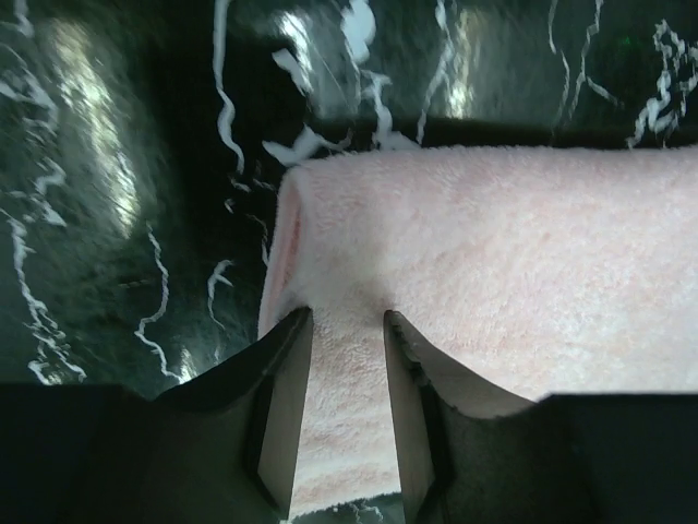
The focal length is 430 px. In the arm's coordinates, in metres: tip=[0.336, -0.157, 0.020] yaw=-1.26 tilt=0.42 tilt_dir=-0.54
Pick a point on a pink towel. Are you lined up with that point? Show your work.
Pink towel: at (543, 264)
Going straight down, the gripper lands at: (343, 318)
Error right in the image ≈ 0.084 m
Error up in the image ≈ 0.006 m
Image right, in the arm's axes = (cos(yaw), sin(yaw)) = (cos(-1.26), sin(-1.26)) = (0.306, -0.952)
Image up, in the arm's axes = (-sin(yaw), cos(yaw)) = (0.952, 0.306)
Move = error right · image right + error up · image up = 0.084 · (0.306, -0.952) + 0.006 · (0.952, 0.306) = (0.031, -0.078) m
Goal = tip + move = (0.336, -0.157) + (0.031, -0.078) = (0.367, -0.235) m
Distance to move = √(0.031² + (-0.078)²) = 0.084 m
Lined up (within 0.02 m)? 0.084 ≥ 0.02, so no
